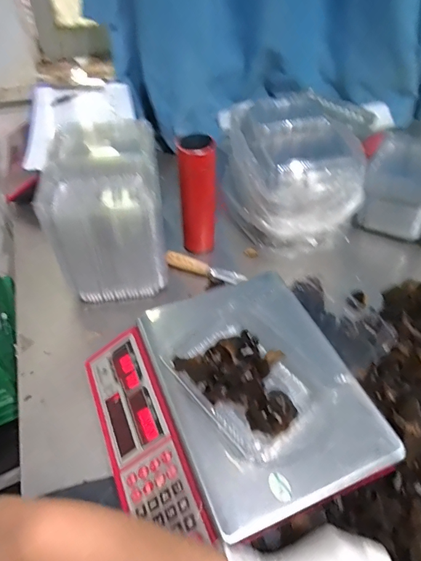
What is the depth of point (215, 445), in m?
0.47
